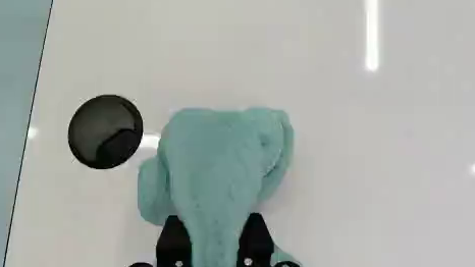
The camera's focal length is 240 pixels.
the black round disc near x=105, y=128 width, estimated ... 0.088 m
distance camera to the black round disc near x=105, y=128 ... 0.282 m
